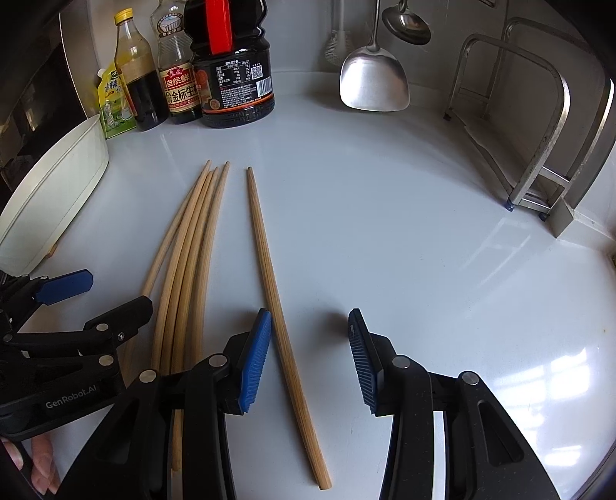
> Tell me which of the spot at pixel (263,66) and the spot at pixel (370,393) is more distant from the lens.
the spot at pixel (263,66)
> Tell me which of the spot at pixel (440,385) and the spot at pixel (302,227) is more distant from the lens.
the spot at pixel (302,227)
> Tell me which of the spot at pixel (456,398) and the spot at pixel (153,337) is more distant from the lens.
the spot at pixel (153,337)
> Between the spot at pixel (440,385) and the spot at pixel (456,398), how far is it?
0.9 cm
